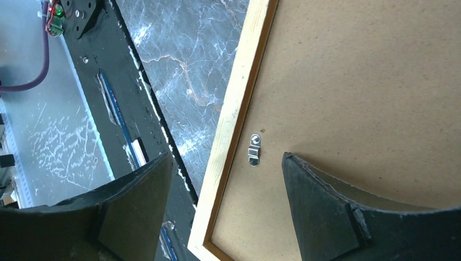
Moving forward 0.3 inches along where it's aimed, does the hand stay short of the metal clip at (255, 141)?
yes
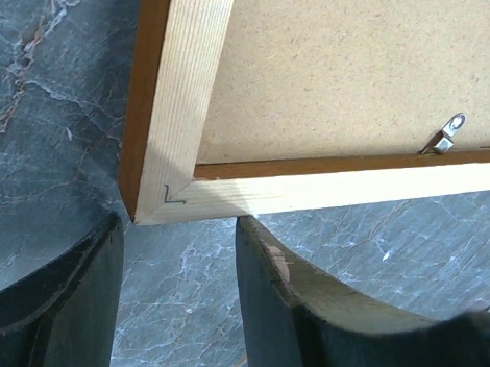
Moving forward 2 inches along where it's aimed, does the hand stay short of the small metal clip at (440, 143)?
no
